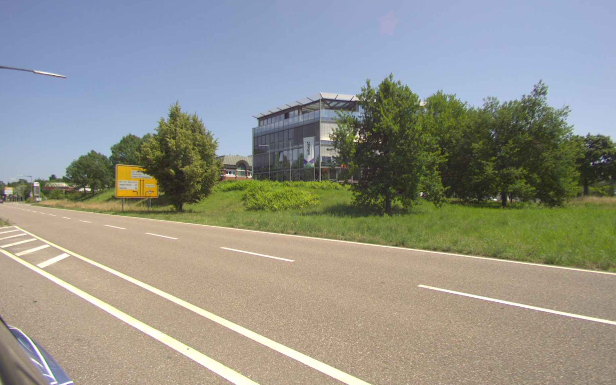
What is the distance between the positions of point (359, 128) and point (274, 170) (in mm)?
32393

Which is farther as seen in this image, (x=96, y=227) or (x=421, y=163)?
(x=421, y=163)

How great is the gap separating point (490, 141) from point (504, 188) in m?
5.59

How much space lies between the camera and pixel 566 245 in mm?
9149

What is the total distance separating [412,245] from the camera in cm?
930

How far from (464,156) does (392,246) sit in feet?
89.8

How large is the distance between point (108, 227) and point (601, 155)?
5720 cm

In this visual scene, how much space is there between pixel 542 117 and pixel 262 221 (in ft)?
90.7

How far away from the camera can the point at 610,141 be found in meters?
46.7

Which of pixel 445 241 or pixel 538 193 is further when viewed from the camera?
pixel 538 193

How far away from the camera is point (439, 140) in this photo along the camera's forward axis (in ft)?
69.6

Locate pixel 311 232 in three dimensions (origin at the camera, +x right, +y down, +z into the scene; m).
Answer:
(0.11, 1.47, 12.48)

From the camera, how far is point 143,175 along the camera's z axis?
3345cm

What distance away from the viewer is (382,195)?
2171cm

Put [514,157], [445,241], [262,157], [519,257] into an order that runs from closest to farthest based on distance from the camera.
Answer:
[519,257]
[445,241]
[514,157]
[262,157]

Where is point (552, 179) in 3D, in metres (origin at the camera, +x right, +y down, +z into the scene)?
(21.06, -1.10, 29.01)

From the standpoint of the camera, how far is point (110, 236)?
519 inches

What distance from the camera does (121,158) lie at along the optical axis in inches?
2364

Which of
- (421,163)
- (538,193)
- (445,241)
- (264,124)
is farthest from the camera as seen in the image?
(264,124)

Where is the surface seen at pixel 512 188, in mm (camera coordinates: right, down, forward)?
(16982, -332, 27853)

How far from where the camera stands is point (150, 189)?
3391cm

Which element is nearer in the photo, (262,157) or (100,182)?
(262,157)

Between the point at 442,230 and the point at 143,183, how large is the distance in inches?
1183
